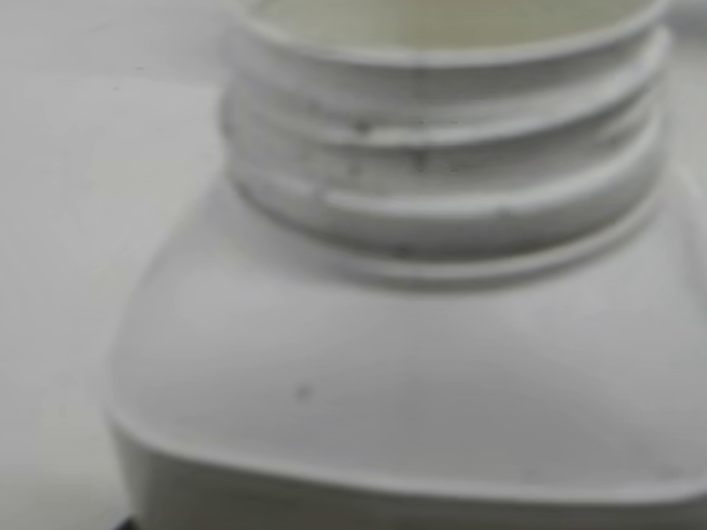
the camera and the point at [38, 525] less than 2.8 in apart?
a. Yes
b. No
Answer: b
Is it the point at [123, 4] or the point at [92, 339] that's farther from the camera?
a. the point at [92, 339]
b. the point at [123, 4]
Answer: b
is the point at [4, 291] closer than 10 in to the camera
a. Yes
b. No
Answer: a
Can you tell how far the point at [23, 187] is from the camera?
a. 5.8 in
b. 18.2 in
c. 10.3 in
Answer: c
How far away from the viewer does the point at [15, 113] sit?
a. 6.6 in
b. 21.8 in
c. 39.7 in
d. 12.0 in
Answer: d
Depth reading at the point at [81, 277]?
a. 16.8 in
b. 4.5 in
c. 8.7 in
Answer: c
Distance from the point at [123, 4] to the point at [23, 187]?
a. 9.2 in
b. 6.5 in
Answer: b
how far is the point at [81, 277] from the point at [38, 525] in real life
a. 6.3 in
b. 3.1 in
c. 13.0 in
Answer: b
